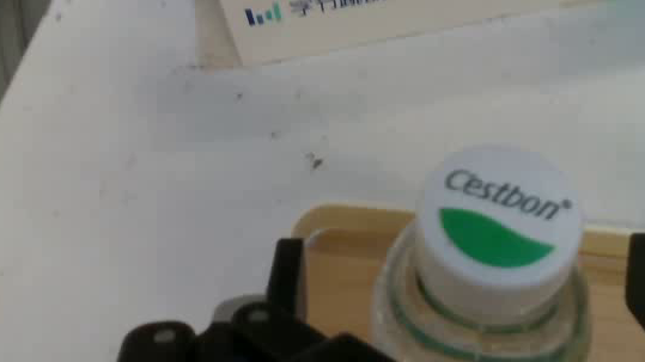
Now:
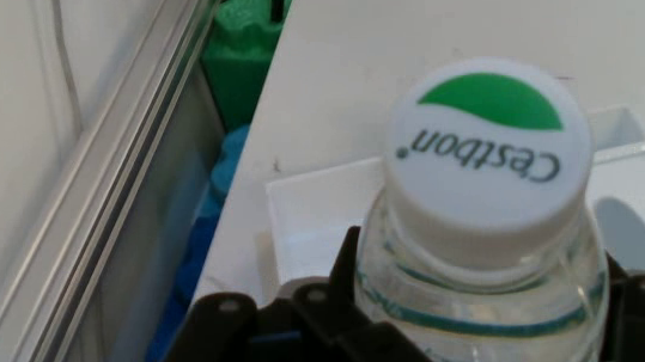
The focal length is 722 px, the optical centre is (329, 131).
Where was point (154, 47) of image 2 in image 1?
out of view
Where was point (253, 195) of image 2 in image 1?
out of view
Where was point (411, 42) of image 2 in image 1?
out of view
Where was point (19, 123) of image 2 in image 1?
out of view
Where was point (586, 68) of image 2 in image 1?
out of view
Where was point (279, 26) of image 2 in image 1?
out of view
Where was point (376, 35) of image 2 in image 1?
out of view
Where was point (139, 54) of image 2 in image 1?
out of view
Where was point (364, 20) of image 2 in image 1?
out of view
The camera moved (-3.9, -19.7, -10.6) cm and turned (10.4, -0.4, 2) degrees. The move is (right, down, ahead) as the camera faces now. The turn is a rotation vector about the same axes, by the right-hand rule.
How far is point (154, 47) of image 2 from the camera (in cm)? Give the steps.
In image 1: out of view, so can't triangulate
Depth ≈ 84.6 cm
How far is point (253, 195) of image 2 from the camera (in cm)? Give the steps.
In image 1: out of view, so can't triangulate
Depth ≈ 67.2 cm
